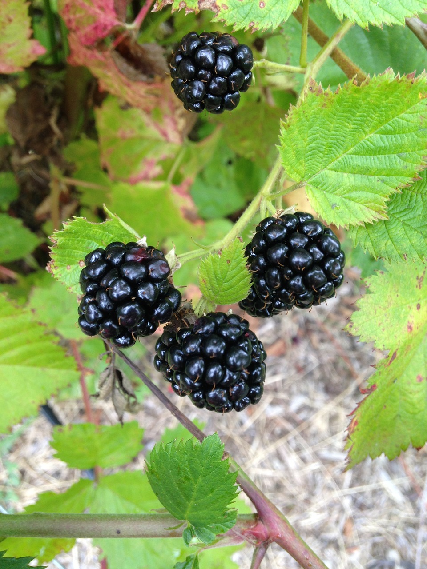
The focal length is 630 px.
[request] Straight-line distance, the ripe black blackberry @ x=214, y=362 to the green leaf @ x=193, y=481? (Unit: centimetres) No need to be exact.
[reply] It's about 3 centimetres.
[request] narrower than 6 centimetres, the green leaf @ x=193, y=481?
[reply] yes
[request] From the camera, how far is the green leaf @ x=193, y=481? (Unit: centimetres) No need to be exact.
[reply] About 14 centimetres from the camera.
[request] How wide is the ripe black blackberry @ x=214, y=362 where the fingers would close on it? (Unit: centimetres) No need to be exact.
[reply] About 2 centimetres, judging by the image.
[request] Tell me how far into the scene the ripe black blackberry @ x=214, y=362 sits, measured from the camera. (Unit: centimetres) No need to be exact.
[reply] Maybe 13 centimetres.
